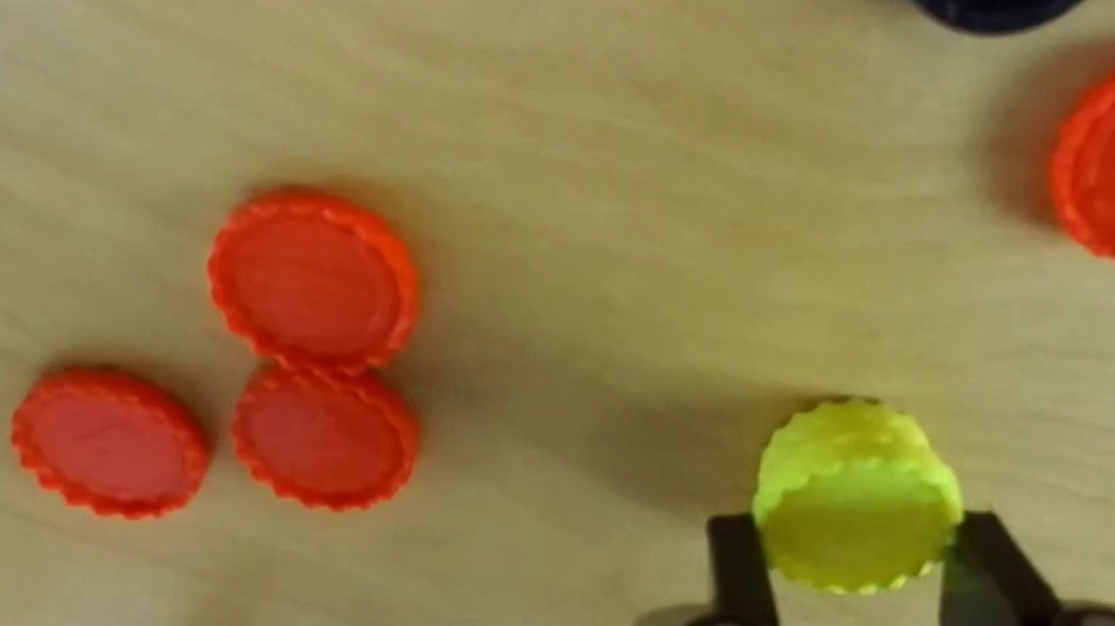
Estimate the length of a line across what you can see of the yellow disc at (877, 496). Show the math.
Real span ≈ 3.0 cm
Endpoints: (756, 496), (960, 496)
Apparent span = 960 − 756 = 204 px
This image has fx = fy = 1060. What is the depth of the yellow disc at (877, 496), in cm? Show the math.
Distance from the camera = focal length × real span ÷ apparent span = 1060 × 3.0 ÷ 204 = 15.6 cm
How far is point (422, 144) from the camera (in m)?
0.158
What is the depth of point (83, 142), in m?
0.157
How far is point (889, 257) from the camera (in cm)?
17.0
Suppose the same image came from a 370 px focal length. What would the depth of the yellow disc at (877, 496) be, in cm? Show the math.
Distance from the camera = focal length × real span ÷ apparent span = 370 × 3.0 ÷ 204 = 5.4 cm
